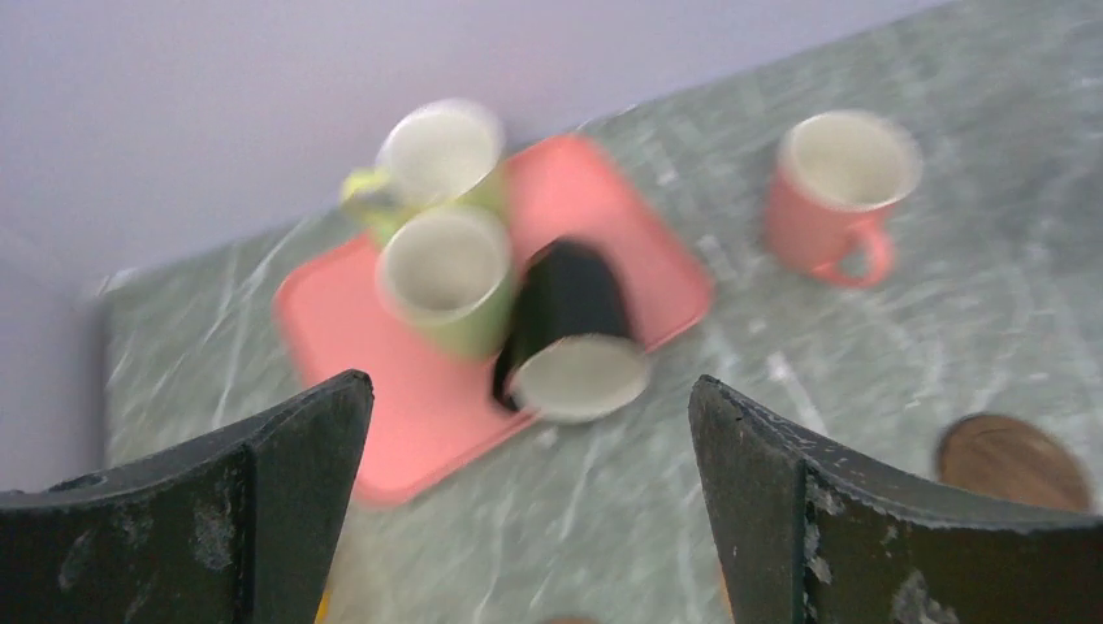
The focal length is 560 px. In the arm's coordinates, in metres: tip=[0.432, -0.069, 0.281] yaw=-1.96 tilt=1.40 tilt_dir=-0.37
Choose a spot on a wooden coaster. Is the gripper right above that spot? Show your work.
Wooden coaster: pixel (1000, 460)
Where the gripper would land: (577, 530)
Error right in the image ≈ 0.282 m
Error up in the image ≈ 0.041 m
Image right, in the arm's axes = (cos(yaw), sin(yaw)) = (cos(-1.96), sin(-1.96)) = (-0.379, -0.925)
Image up, in the arm's axes = (-sin(yaw), cos(yaw)) = (0.925, -0.379)
Move = error right × image right + error up × image up = 0.282 × (-0.379, -0.925) + 0.041 × (0.925, -0.379) = (-0.069, -0.276) m
New position = tip + move = (0.432, -0.069) + (-0.069, -0.276) = (0.363, -0.345) m
Length of the move = √((-0.069)² + (-0.276)²) = 0.284 m
Lined up (within 0.02 m)? 0.284 ≥ 0.02, so no
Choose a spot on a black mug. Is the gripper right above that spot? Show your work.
Black mug: pixel (572, 367)
Where the gripper would land: (577, 530)
Error right in the image ≈ 0.001 m
Error up in the image ≈ 0.097 m
Image right, in the arm's axes = (cos(yaw), sin(yaw)) = (cos(-1.96), sin(-1.96)) = (-0.379, -0.925)
Image up, in the arm's axes = (-sin(yaw), cos(yaw)) = (0.925, -0.379)
Move = error right × image right + error up × image up = 0.001 × (-0.379, -0.925) + 0.097 × (0.925, -0.379) = (0.089, -0.038) m
New position = tip + move = (0.432, -0.069) + (0.089, -0.038) = (0.521, -0.107) m
Length of the move = √(0.089² + (-0.038)²) = 0.097 m
Lined up (within 0.02 m)? 0.097 ≥ 0.02, so no
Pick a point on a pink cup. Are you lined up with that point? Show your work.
Pink cup: pixel (848, 155)
Where the gripper would land: (577, 530)
Error right in the image ≈ 0.201 m
Error up in the image ≈ 0.237 m
Image right, in the arm's axes = (cos(yaw), sin(yaw)) = (cos(-1.96), sin(-1.96)) = (-0.379, -0.925)
Image up, in the arm's axes = (-sin(yaw), cos(yaw)) = (0.925, -0.379)
Move = error right × image right + error up × image up = 0.201 × (-0.379, -0.925) + 0.237 × (0.925, -0.379) = (0.143, -0.276) m
New position = tip + move = (0.432, -0.069) + (0.143, -0.276) = (0.575, -0.345) m
Length of the move = √(0.143² + (-0.276)²) = 0.311 m
Lined up (within 0.02 m)? 0.311 ≥ 0.02, so no
